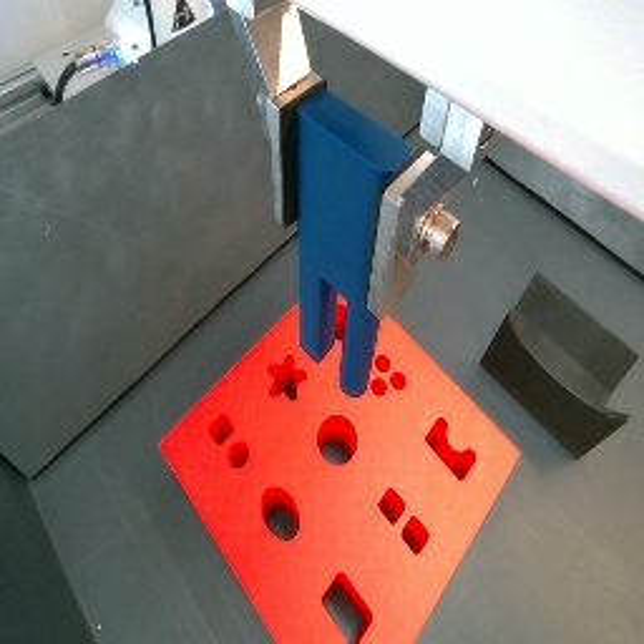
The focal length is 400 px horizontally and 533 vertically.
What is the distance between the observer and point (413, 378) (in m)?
0.379

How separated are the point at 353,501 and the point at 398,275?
0.232m

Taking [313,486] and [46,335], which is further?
[46,335]

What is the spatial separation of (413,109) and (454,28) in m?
0.611

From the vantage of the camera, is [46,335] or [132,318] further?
[132,318]

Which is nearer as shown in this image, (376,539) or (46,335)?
(376,539)

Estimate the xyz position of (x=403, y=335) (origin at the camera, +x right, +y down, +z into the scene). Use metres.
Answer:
(0.090, 0.008, 0.400)

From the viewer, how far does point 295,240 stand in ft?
1.699

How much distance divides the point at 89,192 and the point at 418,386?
34.9 cm

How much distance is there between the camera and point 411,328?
465 mm

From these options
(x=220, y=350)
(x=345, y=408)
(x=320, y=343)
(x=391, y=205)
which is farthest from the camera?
(x=220, y=350)

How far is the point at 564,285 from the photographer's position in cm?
49.5

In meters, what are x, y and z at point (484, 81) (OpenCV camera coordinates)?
(0.031, -0.033, 0.071)

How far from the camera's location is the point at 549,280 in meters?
0.498

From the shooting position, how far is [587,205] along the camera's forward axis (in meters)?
0.533

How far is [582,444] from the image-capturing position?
0.385 meters

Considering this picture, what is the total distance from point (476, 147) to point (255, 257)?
0.408 m

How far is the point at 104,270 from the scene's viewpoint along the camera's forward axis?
0.393 meters

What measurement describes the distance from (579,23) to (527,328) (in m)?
0.463

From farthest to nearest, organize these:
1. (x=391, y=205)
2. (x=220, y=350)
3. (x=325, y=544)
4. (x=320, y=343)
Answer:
(x=220, y=350)
(x=325, y=544)
(x=320, y=343)
(x=391, y=205)

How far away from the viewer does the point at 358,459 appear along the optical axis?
34.5cm

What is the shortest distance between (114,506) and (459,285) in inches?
16.71

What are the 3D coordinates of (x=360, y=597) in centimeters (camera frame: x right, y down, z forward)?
(3.6, 15.8, 30.2)
